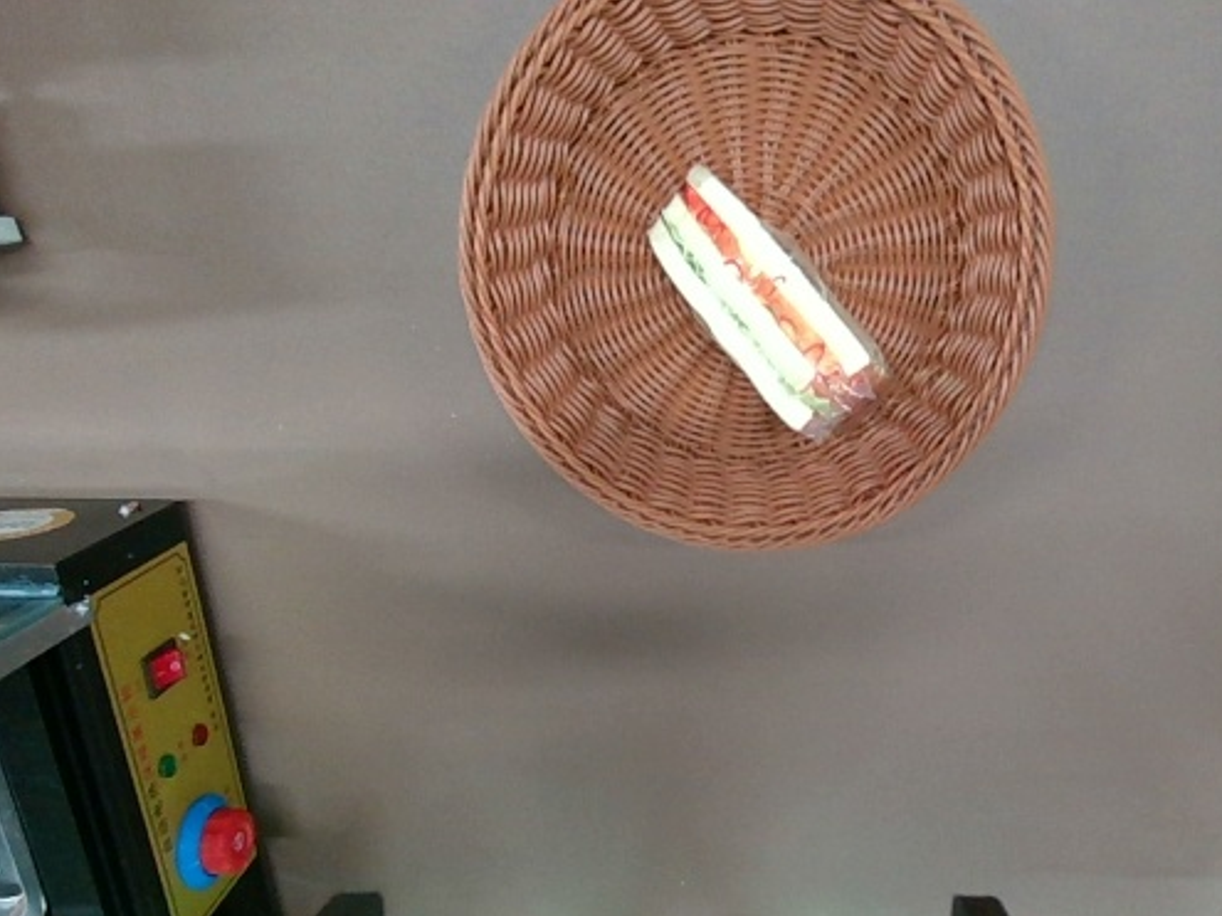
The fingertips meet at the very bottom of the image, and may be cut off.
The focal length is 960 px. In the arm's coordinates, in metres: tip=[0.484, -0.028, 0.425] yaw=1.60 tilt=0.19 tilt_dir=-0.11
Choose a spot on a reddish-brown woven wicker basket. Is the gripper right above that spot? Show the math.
Reddish-brown woven wicker basket: at (865, 119)
Going straight down, the gripper lands at: (741, 443)
Offset right in the image ≈ 0.064 m
Offset up in the image ≈ 0.166 m
Image right, in the arm's axes = (cos(yaw), sin(yaw)) = (cos(1.60), sin(1.60)) = (-0.029, 1.000)
Image up, in the arm's axes = (-sin(yaw), cos(yaw)) = (-1.000, -0.029)
Move = offset right × image right + offset up × image up = 0.064 × (-0.029, 1.000) + 0.166 × (-1.000, -0.029) = (-0.168, 0.059) m
Goal = tip + move = (0.484, -0.028) + (-0.168, 0.059) = (0.316, 0.031) m
Length of the move = √((-0.168)² + 0.059²) = 0.178 m
Lined up (within 0.02 m)? 0.178 ≥ 0.02, so no
